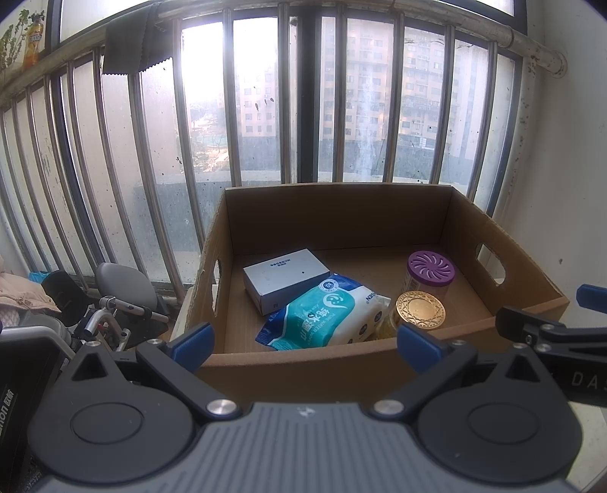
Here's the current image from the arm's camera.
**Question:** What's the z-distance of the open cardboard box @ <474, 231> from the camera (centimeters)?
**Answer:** Roughly 41.7 centimeters.

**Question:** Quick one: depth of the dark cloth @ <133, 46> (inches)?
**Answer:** Roughly 17.5 inches.

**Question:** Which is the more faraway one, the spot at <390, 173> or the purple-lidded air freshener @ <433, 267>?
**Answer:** The spot at <390, 173>.

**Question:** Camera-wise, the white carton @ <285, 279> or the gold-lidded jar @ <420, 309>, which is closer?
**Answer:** The gold-lidded jar.

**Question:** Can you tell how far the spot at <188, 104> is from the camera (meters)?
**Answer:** Roughly 0.598 meters.

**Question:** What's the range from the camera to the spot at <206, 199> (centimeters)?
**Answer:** Roughly 74.9 centimeters.

